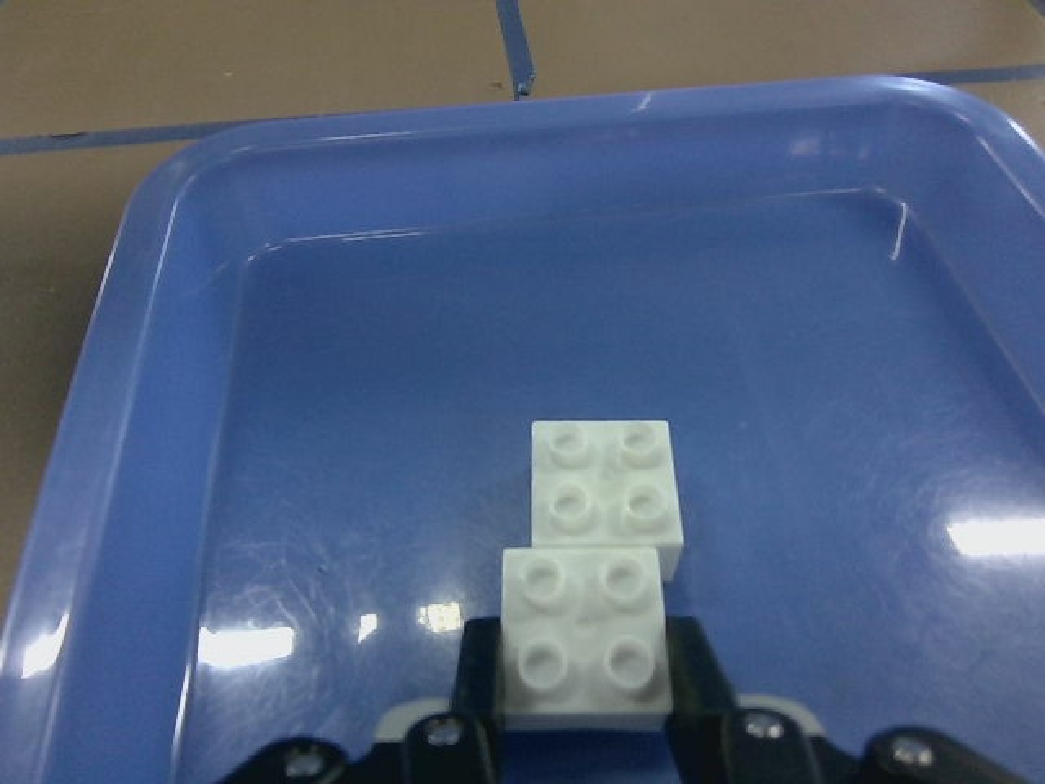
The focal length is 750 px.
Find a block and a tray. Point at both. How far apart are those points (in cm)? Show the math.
Block: at (582, 611), depth ~ 14.2 cm
Tray: at (789, 270), depth ~ 23.5 cm
Difference in the image plane ~ 10.6 cm
Depth difference = 23.5 - 14.2 = 9.3 cm
Straight-line distance = sqrt(difference in the image plane**2 + depth difference**2) = sqrt(10.6**2 + 9.3**2) = 14.1 cm
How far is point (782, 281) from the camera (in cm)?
23.2
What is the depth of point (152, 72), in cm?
31.8
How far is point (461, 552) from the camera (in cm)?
17.8
